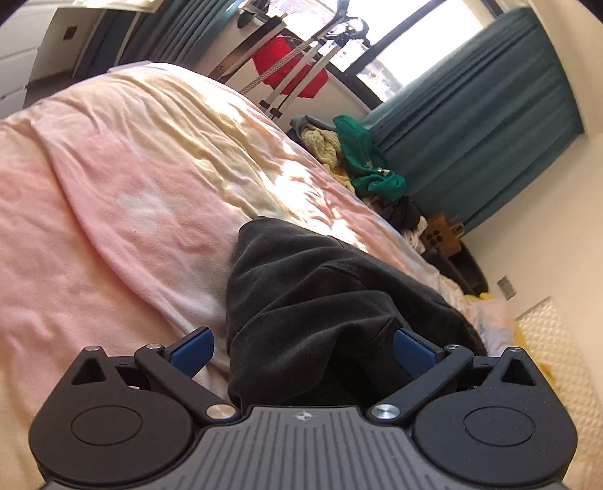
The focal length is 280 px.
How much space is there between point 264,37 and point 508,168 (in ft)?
6.329

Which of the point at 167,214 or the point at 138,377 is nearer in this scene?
the point at 138,377

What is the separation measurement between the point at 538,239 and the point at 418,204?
0.969 metres

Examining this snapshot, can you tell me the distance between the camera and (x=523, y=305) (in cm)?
139.5

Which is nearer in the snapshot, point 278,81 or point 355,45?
point 278,81

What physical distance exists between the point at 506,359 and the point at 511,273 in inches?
80.46

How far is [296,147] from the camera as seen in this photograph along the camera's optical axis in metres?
0.569

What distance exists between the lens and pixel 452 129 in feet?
4.901

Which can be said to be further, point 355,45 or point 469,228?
point 469,228

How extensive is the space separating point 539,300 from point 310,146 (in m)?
1.678

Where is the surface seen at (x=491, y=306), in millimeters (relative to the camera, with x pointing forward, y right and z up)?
(1179, 943, -227)

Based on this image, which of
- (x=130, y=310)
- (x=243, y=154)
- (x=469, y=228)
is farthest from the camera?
(x=469, y=228)

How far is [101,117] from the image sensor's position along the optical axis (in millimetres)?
255

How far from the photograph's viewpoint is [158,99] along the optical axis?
33.3 centimetres

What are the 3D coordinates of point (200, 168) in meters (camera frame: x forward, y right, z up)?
(0.330, -0.133, 0.119)

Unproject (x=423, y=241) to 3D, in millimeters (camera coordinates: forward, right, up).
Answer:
(1754, 790, 137)

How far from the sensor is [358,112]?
5.067 feet

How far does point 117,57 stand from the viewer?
104.6 cm

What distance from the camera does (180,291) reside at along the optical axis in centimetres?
22.5

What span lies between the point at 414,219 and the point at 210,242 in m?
1.381

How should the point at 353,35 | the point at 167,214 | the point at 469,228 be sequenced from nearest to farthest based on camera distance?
the point at 167,214, the point at 353,35, the point at 469,228

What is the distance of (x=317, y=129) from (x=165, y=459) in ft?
5.014

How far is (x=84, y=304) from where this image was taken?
0.160 m
